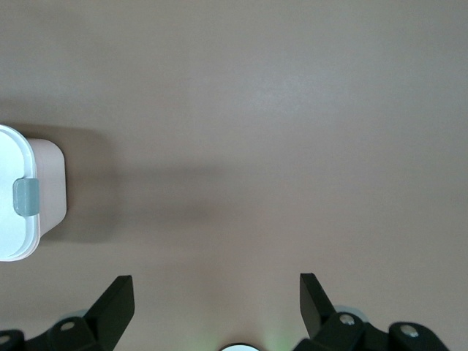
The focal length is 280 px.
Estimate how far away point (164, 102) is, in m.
0.601
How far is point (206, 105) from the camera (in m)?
0.602
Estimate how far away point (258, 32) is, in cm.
57.4
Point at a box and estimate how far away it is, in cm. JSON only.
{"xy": [29, 198], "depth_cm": 47.6}
